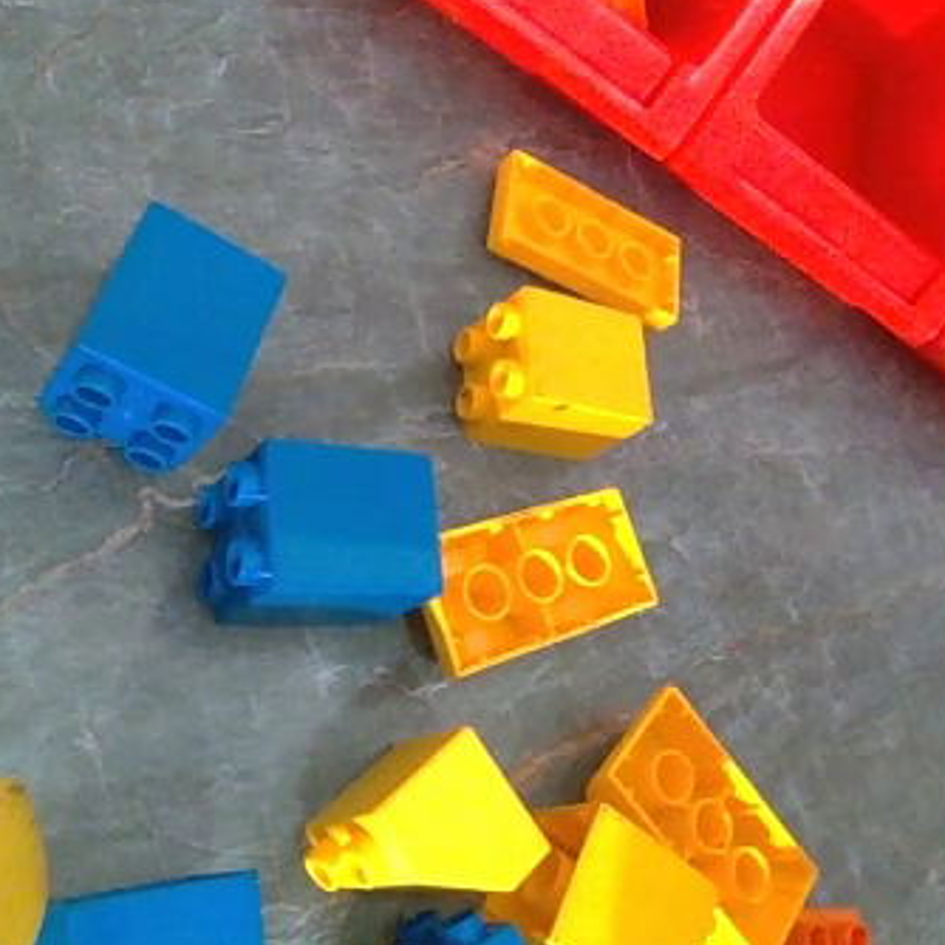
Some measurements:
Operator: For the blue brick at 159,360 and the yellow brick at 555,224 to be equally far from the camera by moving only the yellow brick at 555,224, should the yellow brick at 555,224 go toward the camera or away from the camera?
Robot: toward the camera
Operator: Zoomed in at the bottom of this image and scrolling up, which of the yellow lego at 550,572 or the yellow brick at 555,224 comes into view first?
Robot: the yellow lego
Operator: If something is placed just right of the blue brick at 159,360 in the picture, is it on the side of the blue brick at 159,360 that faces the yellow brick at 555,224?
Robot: yes
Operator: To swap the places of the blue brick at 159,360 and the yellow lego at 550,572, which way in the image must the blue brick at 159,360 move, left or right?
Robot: right
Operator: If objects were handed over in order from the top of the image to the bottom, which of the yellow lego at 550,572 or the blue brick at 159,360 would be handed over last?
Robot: the yellow lego
